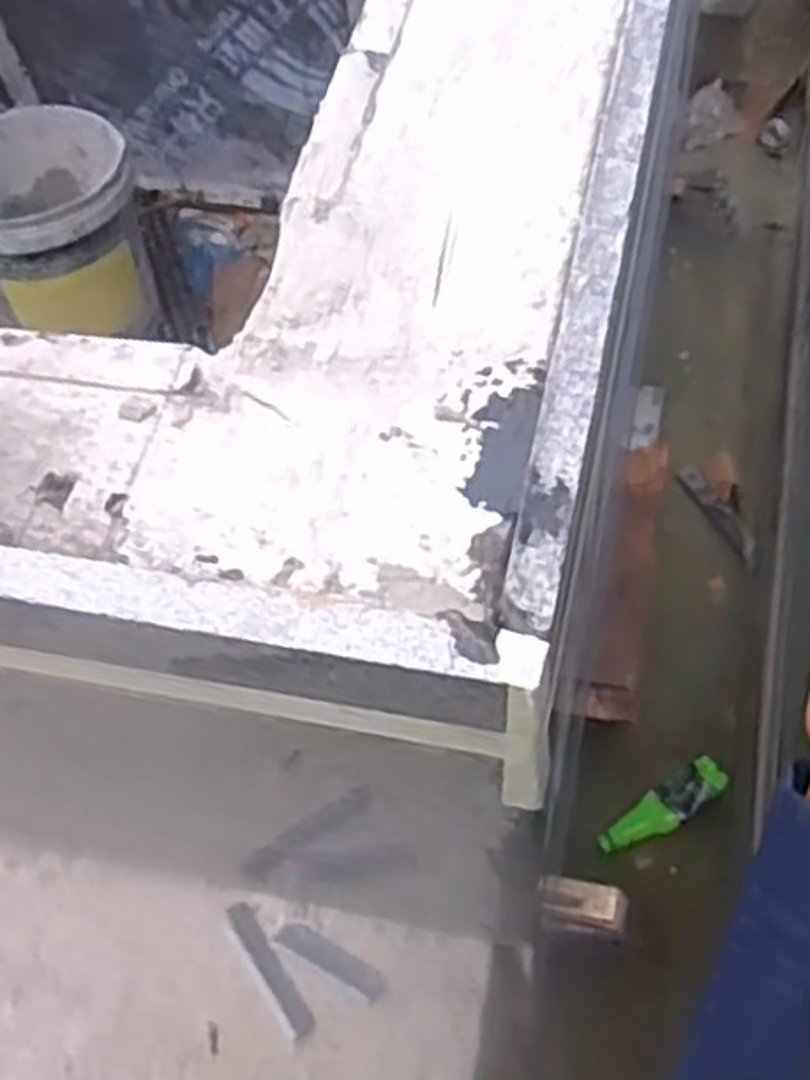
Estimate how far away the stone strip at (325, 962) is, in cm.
75.5
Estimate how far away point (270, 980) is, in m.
0.74
